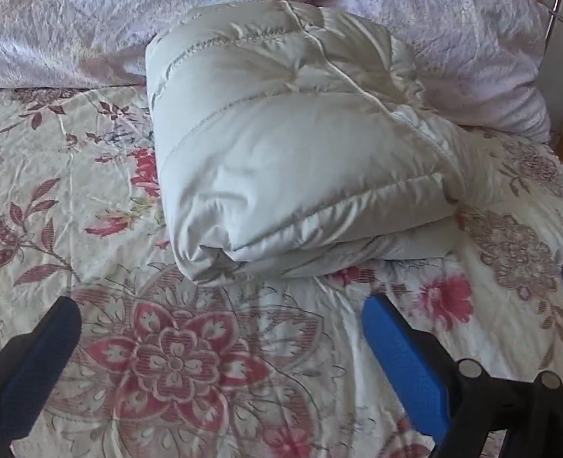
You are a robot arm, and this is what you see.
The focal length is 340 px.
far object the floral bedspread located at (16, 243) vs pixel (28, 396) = The floral bedspread located at (16, 243).
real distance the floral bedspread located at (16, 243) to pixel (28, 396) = 0.23 m.
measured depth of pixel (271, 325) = 0.23 m.
